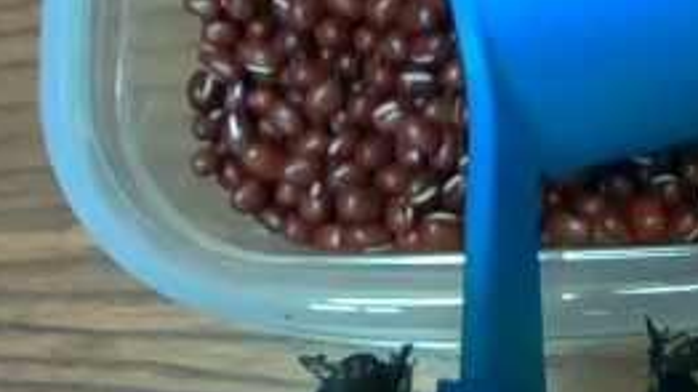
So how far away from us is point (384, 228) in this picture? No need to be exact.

15 centimetres

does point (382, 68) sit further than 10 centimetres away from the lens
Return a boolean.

true

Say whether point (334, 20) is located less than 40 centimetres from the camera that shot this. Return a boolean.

true

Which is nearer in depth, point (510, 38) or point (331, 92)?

point (510, 38)

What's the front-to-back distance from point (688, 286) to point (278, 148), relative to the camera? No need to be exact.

4 centimetres

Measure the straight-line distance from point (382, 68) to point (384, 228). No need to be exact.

3 centimetres

